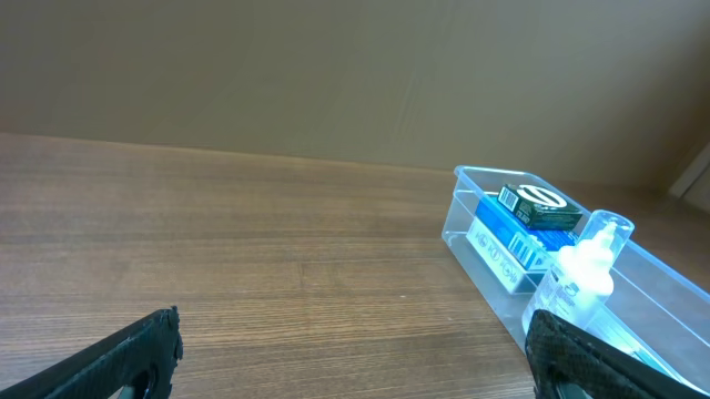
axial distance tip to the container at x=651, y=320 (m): 0.183
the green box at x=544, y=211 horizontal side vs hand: right
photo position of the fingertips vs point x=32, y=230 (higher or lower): lower
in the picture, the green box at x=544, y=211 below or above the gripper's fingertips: above
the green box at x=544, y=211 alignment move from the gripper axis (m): 0.203 right, 0.109 down
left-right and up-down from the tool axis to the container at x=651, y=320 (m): 0.281 right, 0.179 down
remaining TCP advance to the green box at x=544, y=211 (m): 0.273
